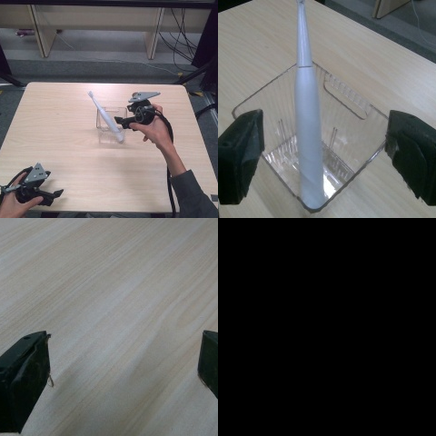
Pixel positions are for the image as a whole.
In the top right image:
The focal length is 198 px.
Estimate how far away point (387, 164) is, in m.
0.251
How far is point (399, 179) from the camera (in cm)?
24.1
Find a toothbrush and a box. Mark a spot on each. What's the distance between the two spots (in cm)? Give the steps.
Toothbrush: pixel (307, 132), depth ≈ 18.4 cm
Box: pixel (351, 97), depth ≈ 17.5 cm
Offset across the image ≈ 5.0 cm
Depth offset = 18.4 - 17.5 = 0.9 cm
Total distance = √(offset across the image² + depth offset²) = √(5.0² + 0.9²) = 5.1 cm
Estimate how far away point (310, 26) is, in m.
0.435
